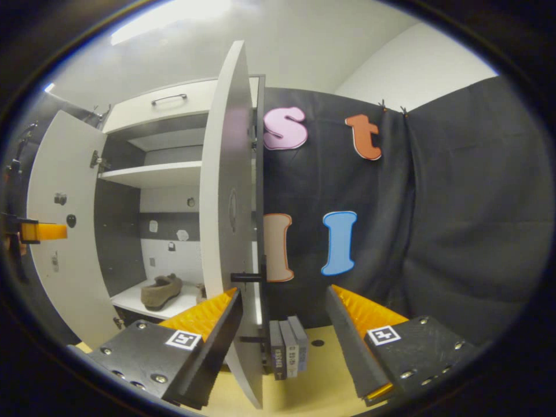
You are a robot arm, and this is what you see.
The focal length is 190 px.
How far away does the spot at pixel column 412, row 144 sit from the point where this was shot? Use centimeters. Number only. 73.1
From the camera's viewpoint, is the spot at pixel column 128, row 156 closer in than the spot at pixel column 425, row 255? Write 1 for yes and 0 for no. 1
Distance between the spot at pixel column 425, row 255 and the spot at pixel column 128, row 156 please
Use centimeters. Number only. 126.3
what is distance of the spot at pixel column 157, row 161 to the camera
Use centimeters. Number only. 63.5
